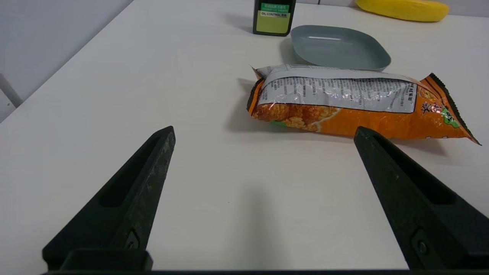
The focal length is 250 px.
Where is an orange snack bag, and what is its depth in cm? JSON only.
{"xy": [355, 103], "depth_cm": 22.6}
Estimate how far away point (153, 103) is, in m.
0.28
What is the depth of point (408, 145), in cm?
25.0
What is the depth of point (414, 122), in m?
0.23
